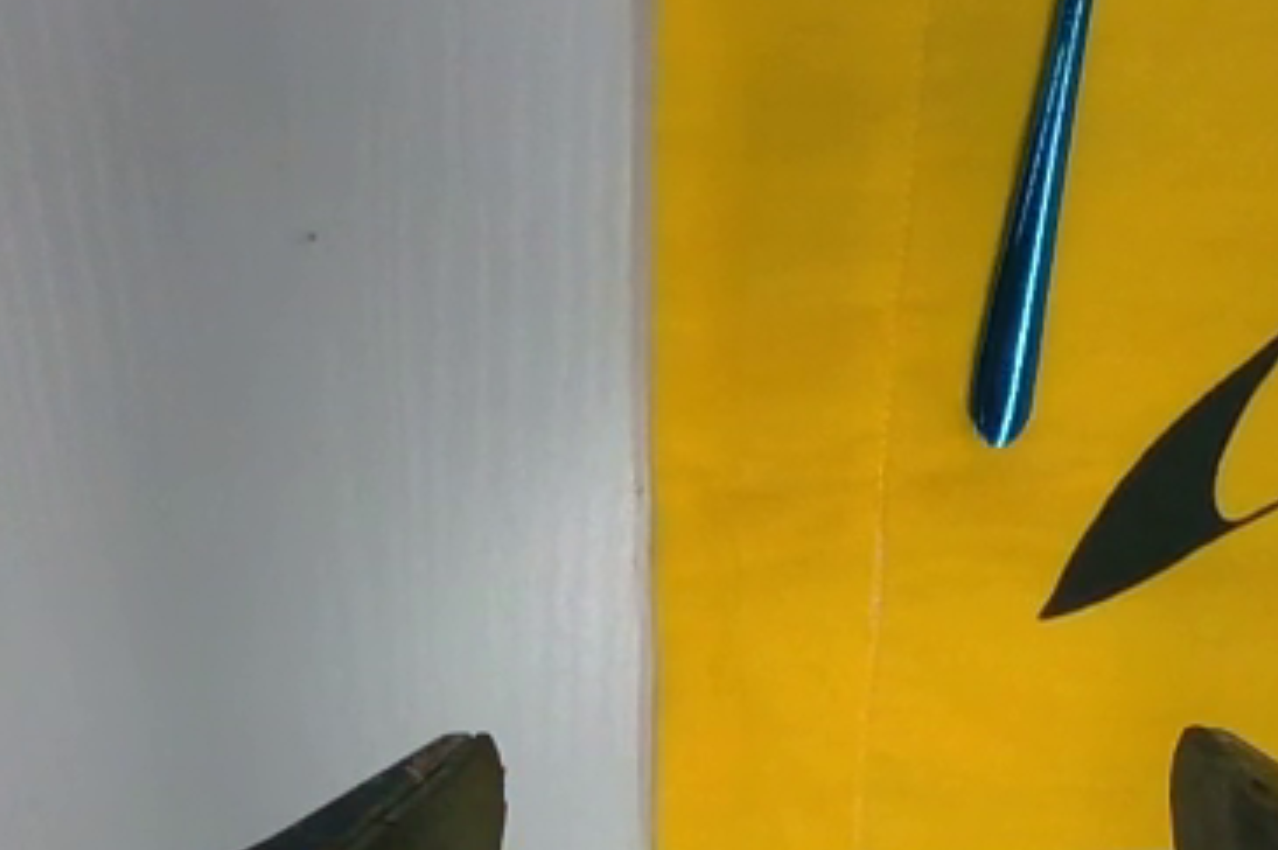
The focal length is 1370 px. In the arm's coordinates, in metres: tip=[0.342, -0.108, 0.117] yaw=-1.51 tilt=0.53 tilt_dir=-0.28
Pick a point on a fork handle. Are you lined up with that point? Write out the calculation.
Fork handle: pixel (1045, 134)
Where the gripper would land: (728, 496)
Gap right in the picture ≈ 0.053 m
Gap up in the picture ≈ 0.060 m
Picture right, in the arm's axes = (cos(yaw), sin(yaw)) = (cos(-1.51), sin(-1.51)) = (0.061, -0.998)
Picture up, in the arm's axes = (-sin(yaw), cos(yaw)) = (0.998, 0.061)
Move = gap right × picture right + gap up × picture up = 0.053 × (0.061, -0.998) + 0.060 × (0.998, 0.061) = (0.063, -0.049) m
Goal = tip + move = (0.342, -0.108) + (0.063, -0.049) = (0.405, -0.157) m
Length of the move = √(0.063² + (-0.049)²) = 0.080 m
Lined up (within 0.02 m)? 0.080 ≥ 0.02, so no
